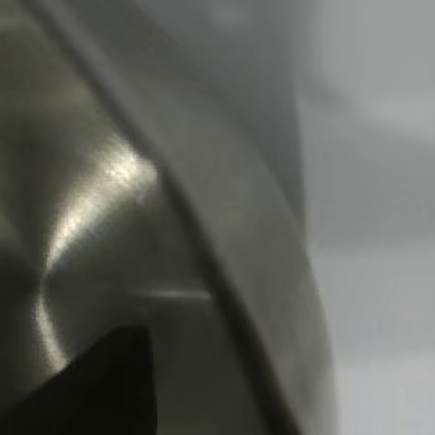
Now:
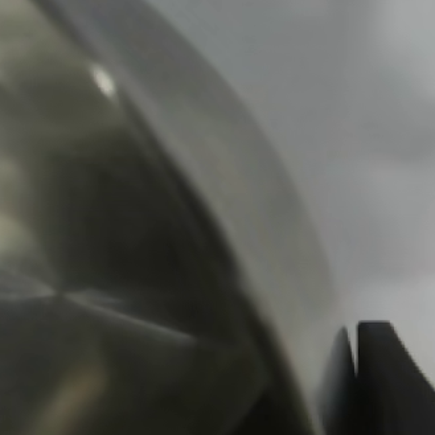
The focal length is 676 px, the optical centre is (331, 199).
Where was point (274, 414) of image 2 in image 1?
on the gripper
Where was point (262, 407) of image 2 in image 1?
on the gripper
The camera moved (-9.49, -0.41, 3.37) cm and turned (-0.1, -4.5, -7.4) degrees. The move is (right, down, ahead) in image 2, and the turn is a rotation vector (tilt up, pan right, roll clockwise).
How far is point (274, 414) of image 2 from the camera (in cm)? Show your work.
Match in image 1: it moves with the camera, so can't triangulate
Estimated depth ≈ 8.8 cm
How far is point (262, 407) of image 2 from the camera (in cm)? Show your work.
Match in image 1: it moves with the camera, so can't triangulate
Estimated depth ≈ 8.9 cm
